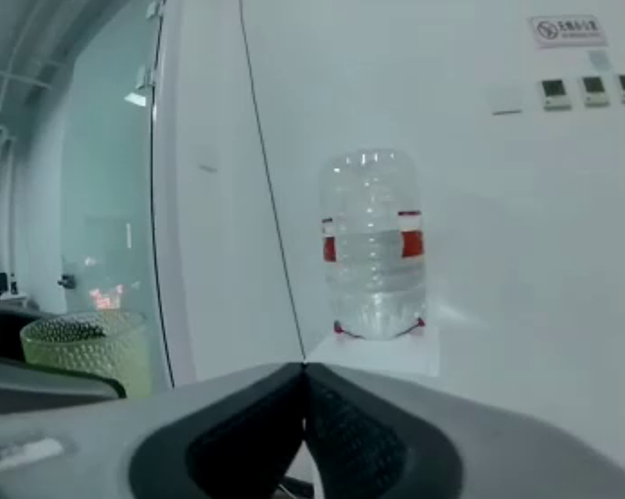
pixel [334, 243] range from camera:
25 in
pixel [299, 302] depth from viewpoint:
37 in
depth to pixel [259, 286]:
39 in
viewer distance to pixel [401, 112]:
30 in
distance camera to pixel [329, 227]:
25 in
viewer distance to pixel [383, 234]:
23 in
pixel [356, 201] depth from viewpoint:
24 in
